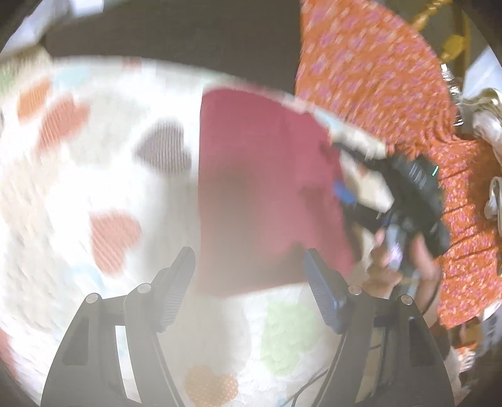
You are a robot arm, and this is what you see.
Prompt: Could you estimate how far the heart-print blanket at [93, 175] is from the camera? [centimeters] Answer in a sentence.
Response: Looking through the camera, the heart-print blanket at [93, 175] is about 15.5 cm away.

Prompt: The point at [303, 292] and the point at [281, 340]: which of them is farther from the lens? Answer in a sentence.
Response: Looking at the point at [303, 292] and the point at [281, 340], the one further back is the point at [303, 292].

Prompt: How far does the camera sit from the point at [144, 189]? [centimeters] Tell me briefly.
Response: The depth of the point at [144, 189] is 18.0 cm.

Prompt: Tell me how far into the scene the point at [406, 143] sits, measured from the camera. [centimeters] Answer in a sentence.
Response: The point at [406, 143] has a depth from the camera of 49.9 cm.

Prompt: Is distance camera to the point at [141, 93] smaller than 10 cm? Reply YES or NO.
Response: NO

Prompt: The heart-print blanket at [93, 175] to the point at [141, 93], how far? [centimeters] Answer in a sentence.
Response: The vector from the heart-print blanket at [93, 175] to the point at [141, 93] has a length of 14.2 cm.

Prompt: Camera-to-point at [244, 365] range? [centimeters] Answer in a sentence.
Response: Relative to the camera, the point at [244, 365] sits at a depth of 14.3 cm.

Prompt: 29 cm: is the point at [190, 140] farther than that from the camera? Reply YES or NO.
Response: NO

